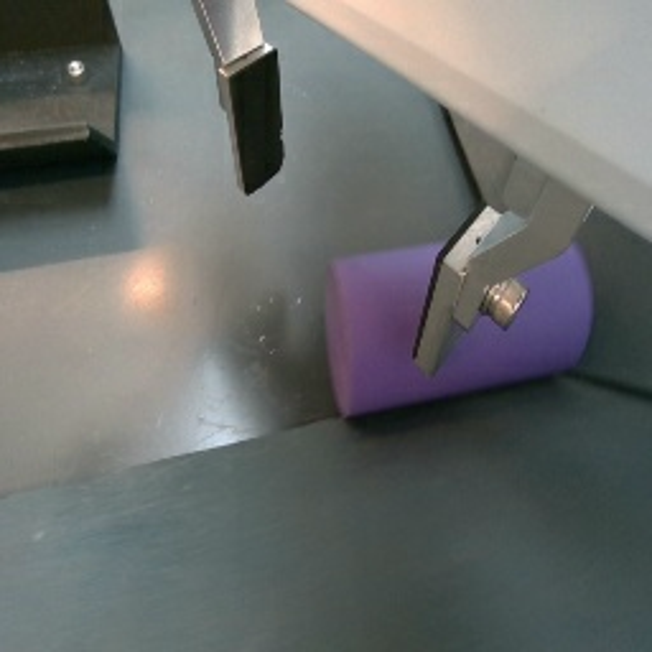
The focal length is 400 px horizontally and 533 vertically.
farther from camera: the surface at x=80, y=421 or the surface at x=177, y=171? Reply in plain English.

That would be the surface at x=177, y=171.

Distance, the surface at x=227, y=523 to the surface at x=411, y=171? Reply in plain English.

18.4 cm or so.

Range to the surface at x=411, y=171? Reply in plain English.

Roughly 23.9 cm.

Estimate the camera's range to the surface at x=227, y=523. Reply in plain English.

Estimated at 12.6 cm.

